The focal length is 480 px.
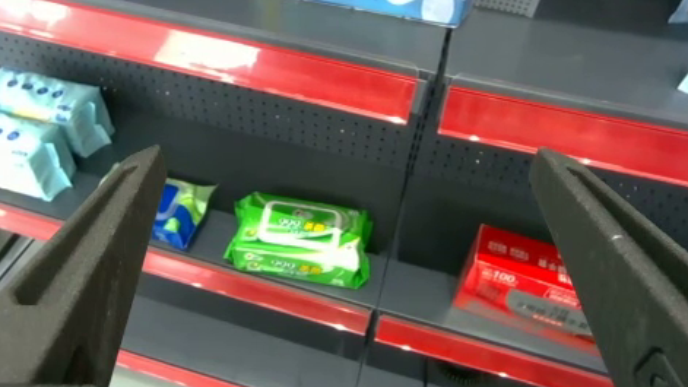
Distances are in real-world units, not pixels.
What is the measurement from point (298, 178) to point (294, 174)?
0.036 feet

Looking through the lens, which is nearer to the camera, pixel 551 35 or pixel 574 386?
pixel 551 35

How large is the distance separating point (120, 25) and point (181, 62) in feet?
0.210

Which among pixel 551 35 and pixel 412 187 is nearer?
pixel 551 35

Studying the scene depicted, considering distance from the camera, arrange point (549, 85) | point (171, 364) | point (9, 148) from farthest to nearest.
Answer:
1. point (171, 364)
2. point (9, 148)
3. point (549, 85)

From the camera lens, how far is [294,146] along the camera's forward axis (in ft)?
2.546

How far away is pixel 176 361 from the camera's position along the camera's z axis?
93.7cm

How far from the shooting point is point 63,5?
0.405 meters

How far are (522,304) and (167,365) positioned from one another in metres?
0.681

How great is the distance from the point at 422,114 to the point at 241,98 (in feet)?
1.319

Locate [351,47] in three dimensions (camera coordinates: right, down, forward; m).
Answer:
(0.005, -0.118, 0.386)

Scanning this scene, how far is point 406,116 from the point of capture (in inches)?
15.43

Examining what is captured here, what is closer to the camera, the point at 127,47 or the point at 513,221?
the point at 127,47

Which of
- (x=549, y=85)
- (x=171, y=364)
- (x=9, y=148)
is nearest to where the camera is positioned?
(x=549, y=85)

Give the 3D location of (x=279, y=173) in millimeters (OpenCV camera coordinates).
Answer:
(-102, -32, 751)

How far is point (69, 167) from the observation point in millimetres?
721

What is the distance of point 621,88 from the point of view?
0.391m

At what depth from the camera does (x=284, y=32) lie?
39.0cm

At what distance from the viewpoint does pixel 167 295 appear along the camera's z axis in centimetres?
100.1

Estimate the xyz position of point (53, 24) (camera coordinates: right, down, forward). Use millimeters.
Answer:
(-263, -153, 414)

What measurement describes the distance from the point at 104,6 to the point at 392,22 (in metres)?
0.253

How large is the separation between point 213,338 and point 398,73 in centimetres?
76.5

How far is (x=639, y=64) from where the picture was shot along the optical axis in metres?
0.417
